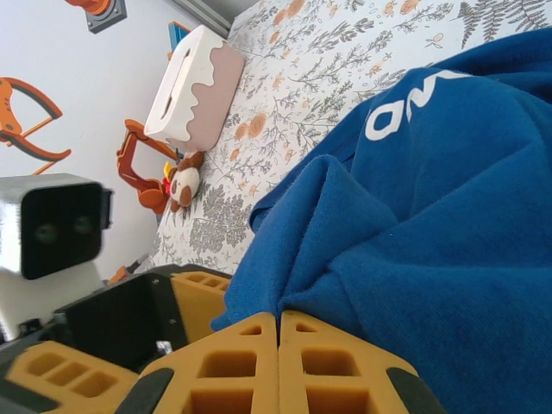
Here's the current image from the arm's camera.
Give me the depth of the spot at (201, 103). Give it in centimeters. around 53.8 centimeters
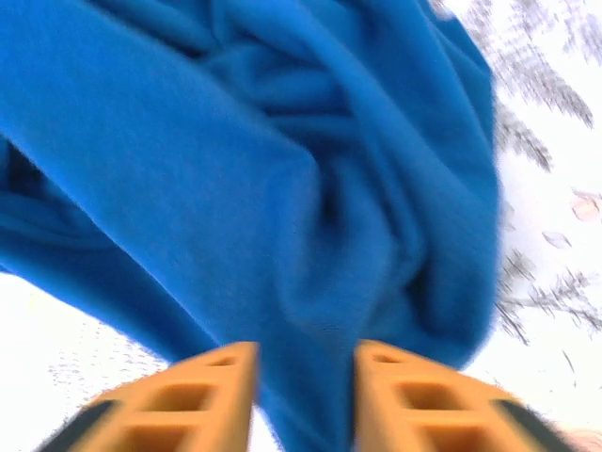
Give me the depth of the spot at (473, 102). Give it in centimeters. around 13.1 centimeters
